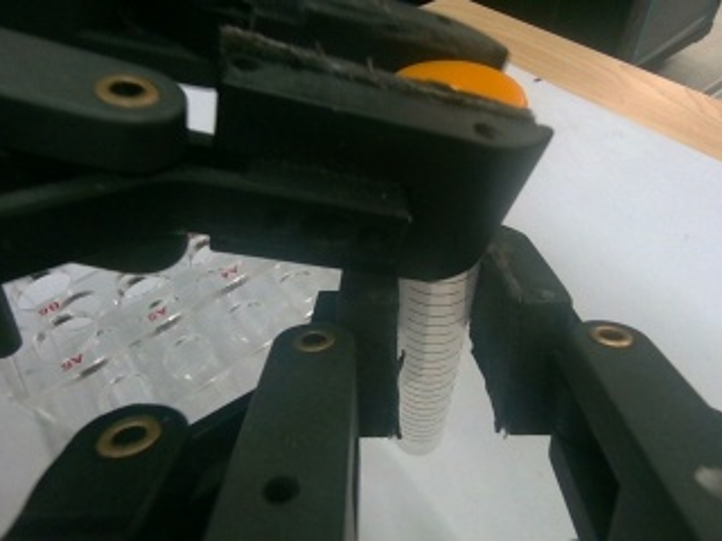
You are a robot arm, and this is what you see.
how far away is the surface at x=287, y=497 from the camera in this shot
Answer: 5.2 centimetres
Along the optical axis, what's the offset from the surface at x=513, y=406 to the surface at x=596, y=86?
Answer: 28.9 centimetres
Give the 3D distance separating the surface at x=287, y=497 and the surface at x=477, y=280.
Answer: 5.4 centimetres
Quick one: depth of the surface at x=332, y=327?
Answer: 7.6 centimetres
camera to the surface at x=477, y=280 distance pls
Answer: 9.1 centimetres
